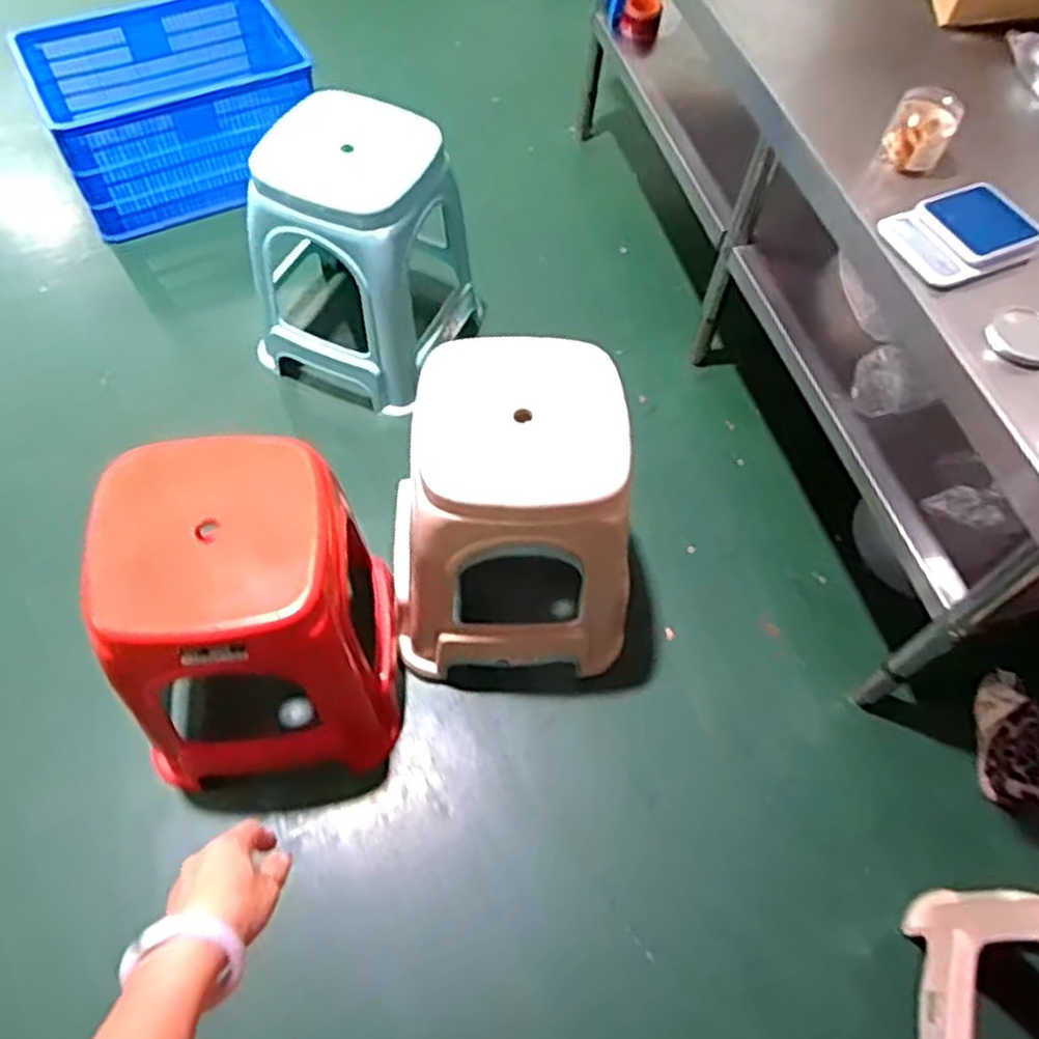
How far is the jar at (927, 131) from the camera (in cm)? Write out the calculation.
Edge pixels: (943, 89), (898, 173)
Real span: about 13.2 cm
Apparent span = sqrt((943 - 898)^2 + (173 - 89)^2) = 95 px
Focal length: about 810 px
Depth = focal length * real span / apparent span = 810 * 13.2 / 95 = 112.5 cm
